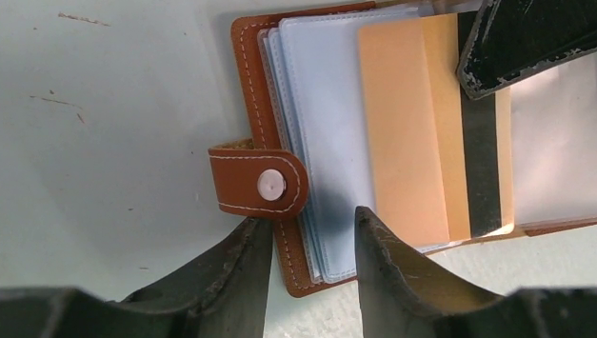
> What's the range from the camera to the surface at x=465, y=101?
Maybe 150 mm.
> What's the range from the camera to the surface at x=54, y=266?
Maybe 141 mm.
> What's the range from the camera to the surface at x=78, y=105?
Maybe 140 mm.
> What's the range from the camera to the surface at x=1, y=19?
Maybe 135 mm.
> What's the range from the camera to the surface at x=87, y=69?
Maybe 140 mm.
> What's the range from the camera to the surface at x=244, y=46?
Maybe 140 mm.
